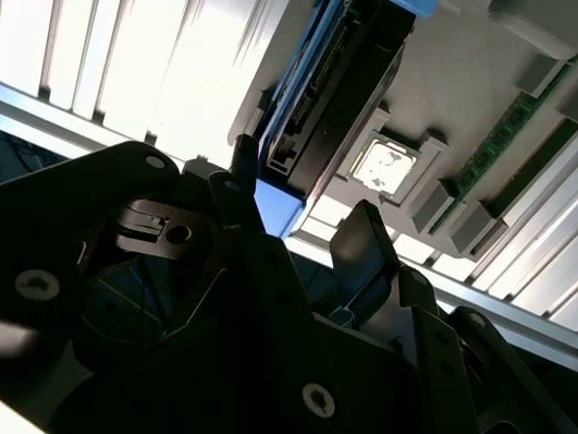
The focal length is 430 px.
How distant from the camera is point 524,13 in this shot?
13.4 cm

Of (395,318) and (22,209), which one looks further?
(395,318)

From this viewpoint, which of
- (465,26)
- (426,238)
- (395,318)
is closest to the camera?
(395,318)

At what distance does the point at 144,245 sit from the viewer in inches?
4.19

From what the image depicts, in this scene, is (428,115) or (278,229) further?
(428,115)

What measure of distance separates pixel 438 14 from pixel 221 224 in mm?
225

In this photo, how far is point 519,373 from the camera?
0.10m

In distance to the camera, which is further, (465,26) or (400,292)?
(465,26)

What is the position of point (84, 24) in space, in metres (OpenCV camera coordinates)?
(-0.133, -0.125, 0.273)

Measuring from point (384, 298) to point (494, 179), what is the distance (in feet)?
0.76

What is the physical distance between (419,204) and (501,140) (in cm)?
6.9

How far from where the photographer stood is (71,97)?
298 millimetres

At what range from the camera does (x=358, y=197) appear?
320mm

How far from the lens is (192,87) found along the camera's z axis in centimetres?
29.2

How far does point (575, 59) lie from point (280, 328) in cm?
26.5

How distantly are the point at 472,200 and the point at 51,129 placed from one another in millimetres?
314

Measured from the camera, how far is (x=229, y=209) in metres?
0.11

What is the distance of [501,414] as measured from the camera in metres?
0.10

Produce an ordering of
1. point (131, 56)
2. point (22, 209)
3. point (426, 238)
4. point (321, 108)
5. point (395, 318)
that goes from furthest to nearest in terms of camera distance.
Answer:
point (426, 238) → point (131, 56) → point (321, 108) → point (395, 318) → point (22, 209)

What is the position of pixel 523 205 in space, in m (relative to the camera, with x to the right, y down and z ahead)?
(0.175, -0.008, 0.328)

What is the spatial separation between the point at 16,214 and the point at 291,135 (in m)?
0.09

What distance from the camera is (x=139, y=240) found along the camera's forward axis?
0.10 metres

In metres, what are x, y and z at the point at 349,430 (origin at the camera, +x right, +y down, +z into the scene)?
(0.009, 0.032, 0.064)
